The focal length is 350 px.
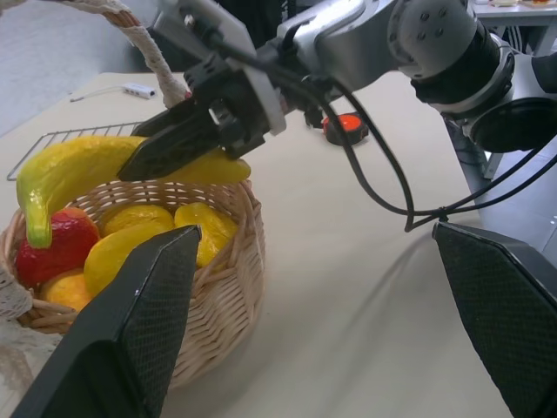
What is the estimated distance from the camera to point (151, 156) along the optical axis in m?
0.191

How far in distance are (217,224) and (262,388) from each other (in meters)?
0.146

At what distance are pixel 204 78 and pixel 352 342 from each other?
9.13 inches

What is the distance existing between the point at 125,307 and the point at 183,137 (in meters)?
0.146

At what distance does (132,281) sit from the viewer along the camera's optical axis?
67 mm

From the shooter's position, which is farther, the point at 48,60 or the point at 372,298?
the point at 48,60

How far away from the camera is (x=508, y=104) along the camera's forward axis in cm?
26.4

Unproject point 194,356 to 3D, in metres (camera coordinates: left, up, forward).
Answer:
(0.061, -0.106, 0.247)

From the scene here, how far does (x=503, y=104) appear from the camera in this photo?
0.265 metres

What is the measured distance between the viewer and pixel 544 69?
0.259 meters

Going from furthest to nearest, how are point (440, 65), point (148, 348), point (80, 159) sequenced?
point (440, 65) → point (80, 159) → point (148, 348)

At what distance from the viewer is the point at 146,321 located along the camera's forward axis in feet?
0.212

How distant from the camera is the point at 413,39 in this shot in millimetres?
217

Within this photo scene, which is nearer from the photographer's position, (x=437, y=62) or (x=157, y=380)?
(x=157, y=380)

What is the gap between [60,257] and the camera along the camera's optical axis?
0.275 metres

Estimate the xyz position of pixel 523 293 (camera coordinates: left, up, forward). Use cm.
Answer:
(-4.8, -1.6, 6.6)

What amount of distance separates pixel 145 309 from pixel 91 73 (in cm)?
93.7

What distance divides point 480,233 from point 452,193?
0.372 m

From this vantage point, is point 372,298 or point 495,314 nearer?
point 495,314

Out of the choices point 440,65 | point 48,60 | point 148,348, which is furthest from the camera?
point 48,60

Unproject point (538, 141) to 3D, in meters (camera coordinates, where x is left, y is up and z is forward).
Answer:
(-0.219, 0.058, 0.285)

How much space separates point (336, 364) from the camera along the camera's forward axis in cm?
27.3

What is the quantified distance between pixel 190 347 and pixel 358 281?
170mm
